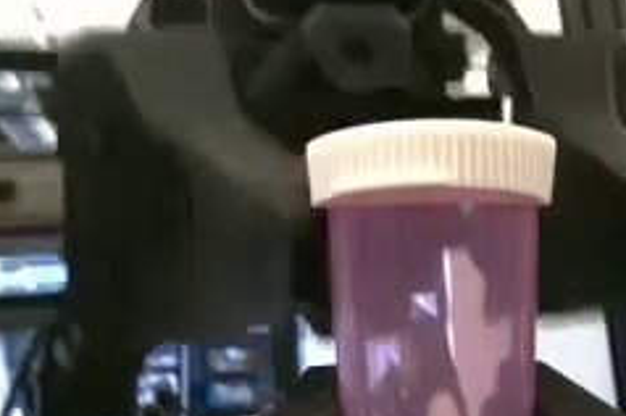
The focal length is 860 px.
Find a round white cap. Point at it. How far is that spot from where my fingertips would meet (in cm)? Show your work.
Where the fingertips would meet: pixel (419, 407), depth ≈ 11.0 cm
Round white cap: pixel (427, 154), depth ≈ 8.6 cm
Ahead = object depth - fingertip depth = 8.6 - 11.0 = -2.4 cm
Right of the fingertips ≈ -0.1 cm
Down from the fingertips ≈ -3.0 cm
Distance = √(ahead² + right² + down²) = √((-2.4)² + (-0.1)² + (-3.0)²) = 3.8 cm
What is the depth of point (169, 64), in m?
0.147
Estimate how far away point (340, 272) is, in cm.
9.2
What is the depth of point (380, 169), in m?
0.087
